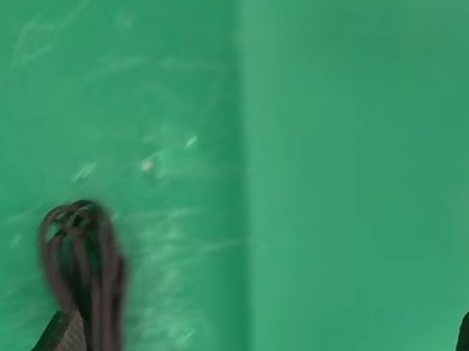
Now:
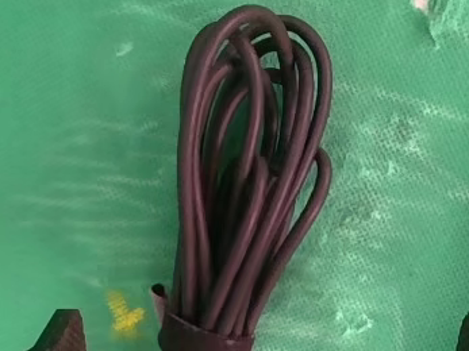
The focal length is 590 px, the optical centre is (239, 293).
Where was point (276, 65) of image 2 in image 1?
[87, 221]
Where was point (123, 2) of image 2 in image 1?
[7, 218]
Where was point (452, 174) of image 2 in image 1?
[198, 240]
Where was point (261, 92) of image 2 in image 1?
[79, 240]
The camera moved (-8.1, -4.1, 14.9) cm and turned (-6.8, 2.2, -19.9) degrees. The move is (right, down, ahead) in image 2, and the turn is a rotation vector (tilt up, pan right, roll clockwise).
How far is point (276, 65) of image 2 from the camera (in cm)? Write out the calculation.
Match in image 1: (87, 221)
Lens distortion: small
Without the rotation = (87, 221) rotated by (6.8, -2.2, 19.9) degrees = (106, 95)
Disparity in x = 106 - 276 = -170 px
Pixels from centre = 106 - 239 = -133 px
Depth = (focal length * move right - pixels from centre * move ahead) / disparity = (590 * (-8.1) - (-133) * 14.9) / (-170) = (-4779 - (-1981.7)) / (-170) = -2797.3 / (-170) = 16.5 cm
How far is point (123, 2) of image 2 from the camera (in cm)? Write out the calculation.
Match in image 1: (7, 218)
Lens distortion: small
Without the rotation = (7, 218) rotated by (6.8, -2.2, 19.9) degrees = (27, 62)
Disparity in x = 27 - 123 = -96 px
Pixels from centre = 27 - 239 = -212 px
Depth = (focal length * move right - pixels from centre * move ahead) / disparity = (590 * (-8.1) - (-212) * 14.9) / (-96) = (-4779 - (-3158.8)) / (-96) = -1620.2 / (-96) = 16.9 cm
